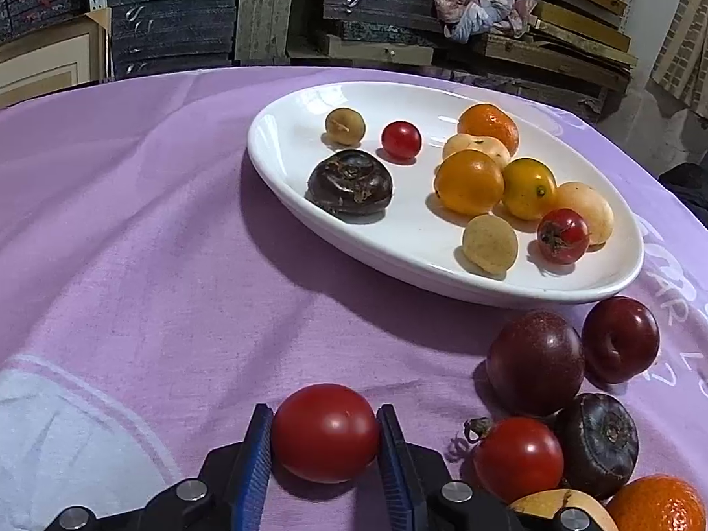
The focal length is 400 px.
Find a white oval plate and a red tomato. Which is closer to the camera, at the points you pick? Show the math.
White oval plate: pixel (426, 263), depth ≈ 14.1 cm
Red tomato: pixel (325, 436), depth ≈ 10.8 cm
Comparison: 10.8 < 14.1
Closer: red tomato
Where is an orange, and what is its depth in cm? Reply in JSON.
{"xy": [483, 120], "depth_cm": 24.4}
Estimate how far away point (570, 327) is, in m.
0.129
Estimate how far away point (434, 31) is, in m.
1.021
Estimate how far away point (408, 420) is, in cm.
14.0
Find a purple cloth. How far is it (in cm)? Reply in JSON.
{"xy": [152, 225], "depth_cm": 17.8}
